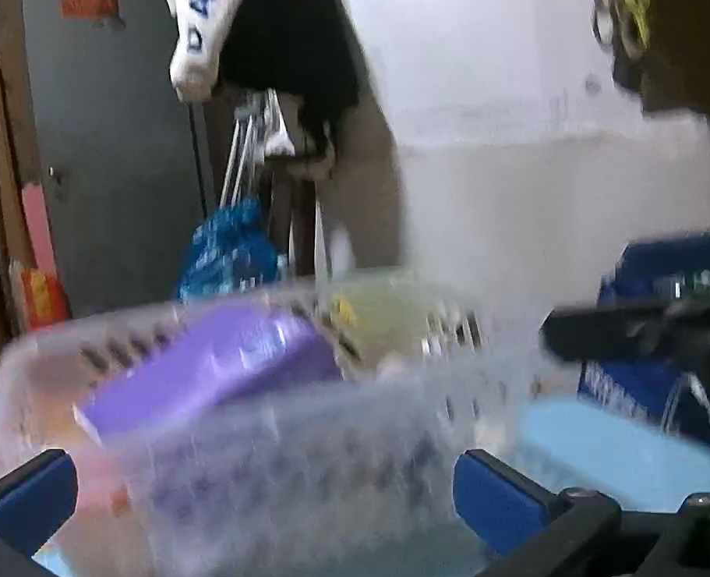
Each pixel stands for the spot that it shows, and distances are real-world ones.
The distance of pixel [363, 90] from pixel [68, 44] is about 1667 mm.
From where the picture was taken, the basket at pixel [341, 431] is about 237 mm away.
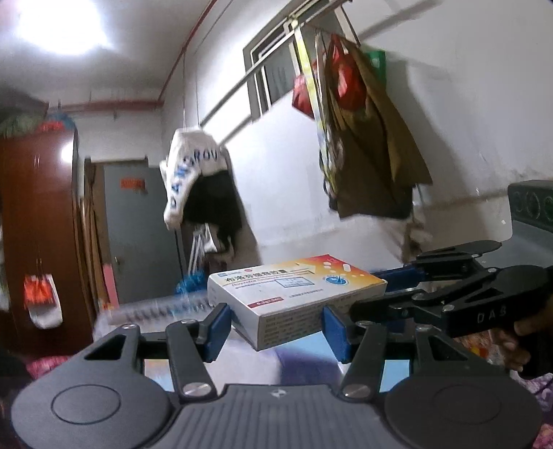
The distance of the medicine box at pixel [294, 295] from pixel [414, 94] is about 885 mm.
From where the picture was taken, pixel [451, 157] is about 677 mm away.
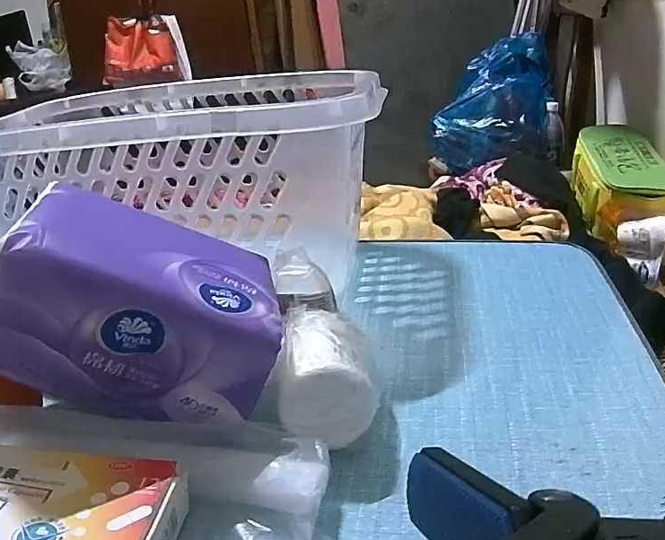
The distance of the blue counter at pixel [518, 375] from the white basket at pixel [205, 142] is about 210 mm.
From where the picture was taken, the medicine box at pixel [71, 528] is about 207 mm away.
